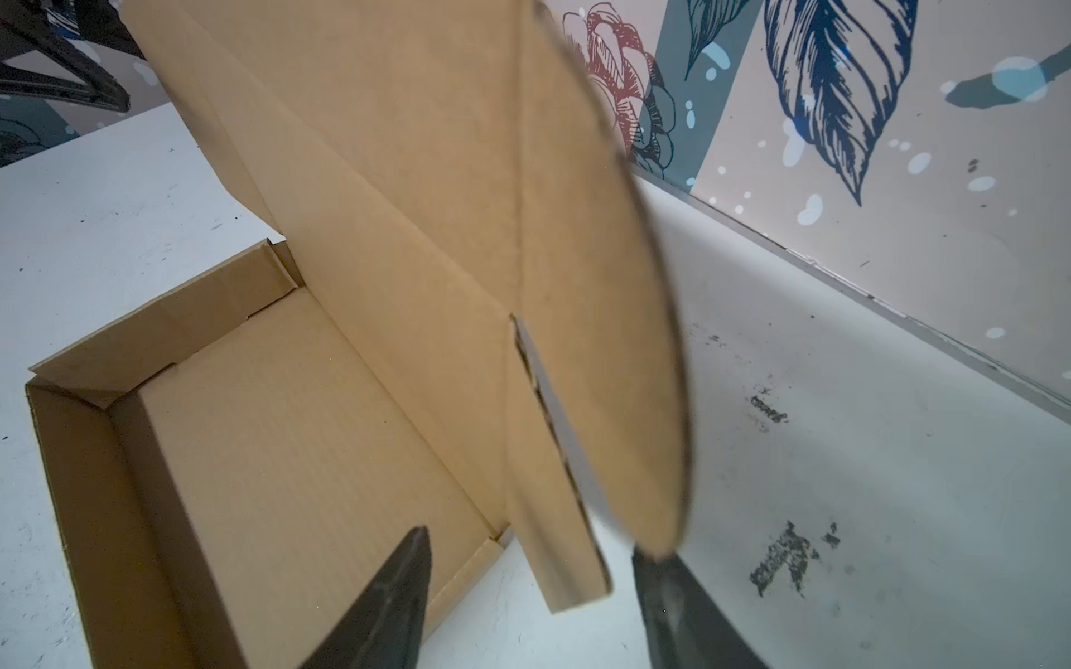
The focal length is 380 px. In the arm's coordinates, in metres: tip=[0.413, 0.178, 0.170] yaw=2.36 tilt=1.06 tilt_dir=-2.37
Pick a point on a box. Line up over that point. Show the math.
Box: pixel (310, 407)
Where the gripper would land: (526, 579)
Offset right in the picture: about -0.164 m
Offset up in the picture: about 0.102 m
Picture right, in the arm's axes = (cos(yaw), sin(yaw)) = (cos(2.36), sin(2.36)) = (-0.710, 0.704)
Picture up, in the arm's axes = (-sin(yaw), cos(yaw)) = (-0.704, -0.710)
Move = offset right * picture right + offset up * picture up = -0.164 * (-0.710, 0.704) + 0.102 * (-0.704, -0.710) = (0.045, -0.188) m
Target = tip + move = (0.413, 0.178) + (0.045, -0.188) = (0.458, -0.010) m
Length of the move = sqrt(0.045^2 + (-0.188)^2) = 0.193 m
Lined up already (within 0.02 m)? 0.193 >= 0.02, so no
